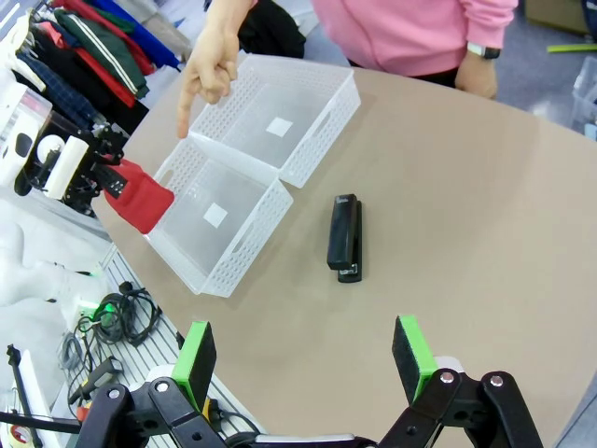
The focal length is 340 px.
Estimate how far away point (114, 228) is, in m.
0.786
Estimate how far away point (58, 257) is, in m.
1.617
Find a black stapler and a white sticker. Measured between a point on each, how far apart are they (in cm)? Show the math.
Black stapler: pixel (345, 249), depth ~ 41.2 cm
White sticker: pixel (278, 126), depth ~ 63.5 cm
Difference across the image ~ 24.4 cm
Depth difference = 63.5 - 41.2 = 22.3 cm
Straight-line distance = sqrt(difference across the image**2 + depth difference**2) = sqrt(24.4**2 + 22.3**2) = 33.1 cm
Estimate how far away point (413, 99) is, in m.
0.518
